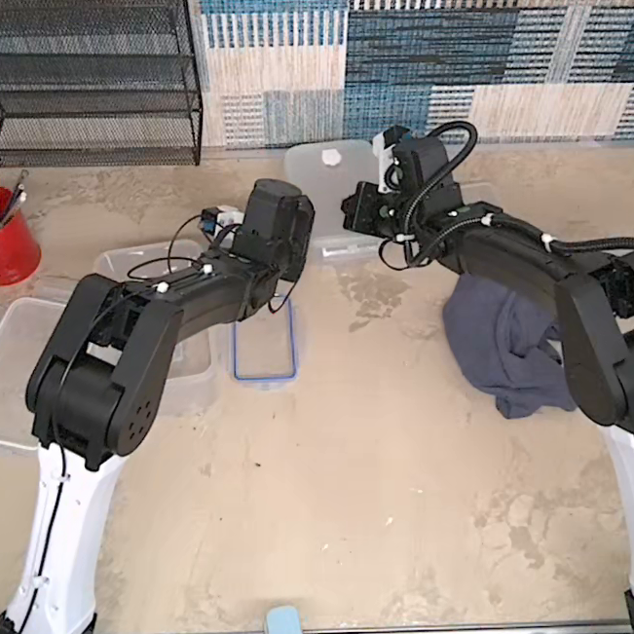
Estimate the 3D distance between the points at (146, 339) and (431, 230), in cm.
36.2
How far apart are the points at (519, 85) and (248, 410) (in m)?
0.670
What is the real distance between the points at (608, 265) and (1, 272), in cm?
81.9
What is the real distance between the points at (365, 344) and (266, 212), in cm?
28.2
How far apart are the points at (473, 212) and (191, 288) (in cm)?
32.6
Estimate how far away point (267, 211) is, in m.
0.828
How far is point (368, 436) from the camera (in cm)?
92.4
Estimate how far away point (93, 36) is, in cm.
110.0
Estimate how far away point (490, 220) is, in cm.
76.0
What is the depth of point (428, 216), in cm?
84.9
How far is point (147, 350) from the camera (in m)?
0.586
